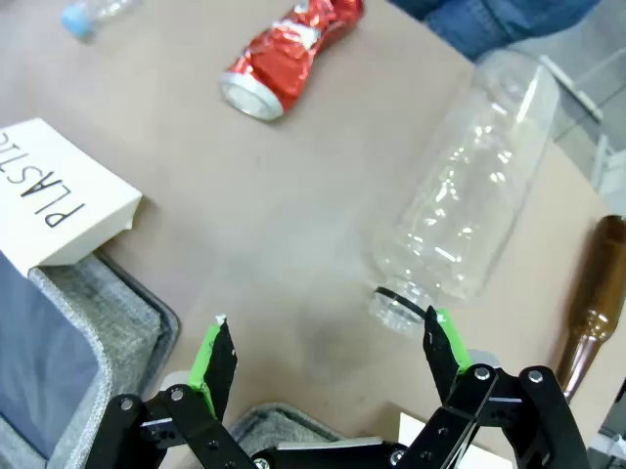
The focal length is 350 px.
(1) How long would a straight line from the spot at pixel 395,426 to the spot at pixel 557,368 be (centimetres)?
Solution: 17.5 centimetres
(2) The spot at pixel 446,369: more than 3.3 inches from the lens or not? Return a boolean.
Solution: True
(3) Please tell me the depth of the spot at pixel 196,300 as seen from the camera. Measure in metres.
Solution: 0.242 metres
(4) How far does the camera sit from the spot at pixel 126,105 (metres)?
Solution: 0.249 metres
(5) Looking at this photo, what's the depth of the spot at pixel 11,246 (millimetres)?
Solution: 133 millimetres
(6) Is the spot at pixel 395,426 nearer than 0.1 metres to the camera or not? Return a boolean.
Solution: False
